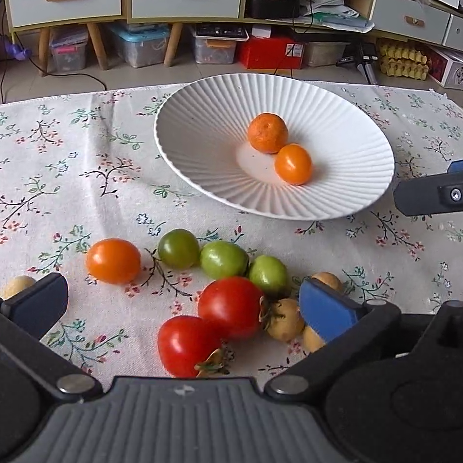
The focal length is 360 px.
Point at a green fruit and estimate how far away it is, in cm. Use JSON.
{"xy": [176, 249], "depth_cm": 23.6}
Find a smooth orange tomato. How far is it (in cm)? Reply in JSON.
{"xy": [112, 258], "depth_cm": 22.3}
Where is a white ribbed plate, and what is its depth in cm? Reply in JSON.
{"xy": [201, 124], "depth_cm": 32.9}
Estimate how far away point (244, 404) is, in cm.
5.5
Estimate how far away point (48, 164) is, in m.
0.321
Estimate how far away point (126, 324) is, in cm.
21.3
